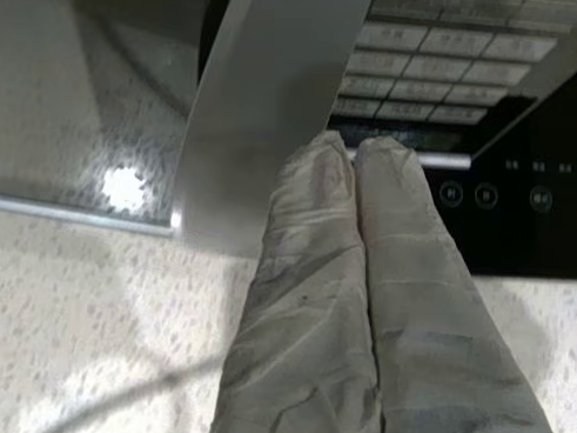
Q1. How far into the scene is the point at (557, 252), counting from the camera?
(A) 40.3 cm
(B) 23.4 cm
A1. (A) 40.3 cm

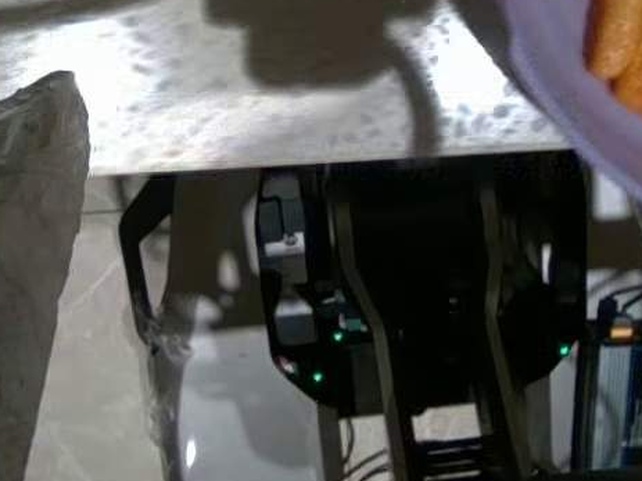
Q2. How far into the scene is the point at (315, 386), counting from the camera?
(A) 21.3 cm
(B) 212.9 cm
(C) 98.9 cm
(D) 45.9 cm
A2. (C) 98.9 cm

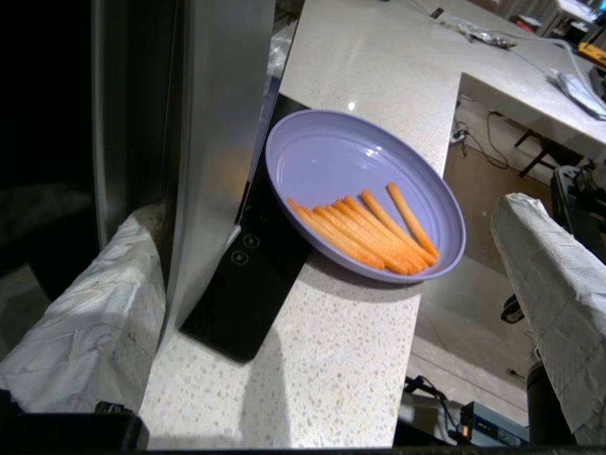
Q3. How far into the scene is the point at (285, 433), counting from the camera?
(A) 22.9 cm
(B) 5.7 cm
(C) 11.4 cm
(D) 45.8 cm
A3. (A) 22.9 cm

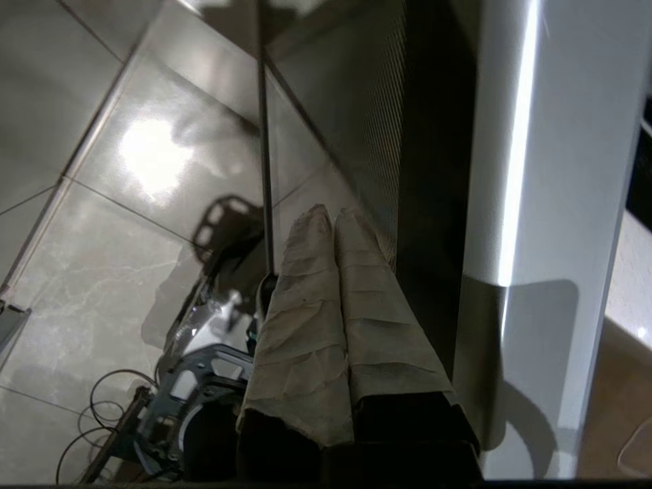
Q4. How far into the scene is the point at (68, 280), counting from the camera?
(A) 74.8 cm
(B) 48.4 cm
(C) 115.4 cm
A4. (C) 115.4 cm

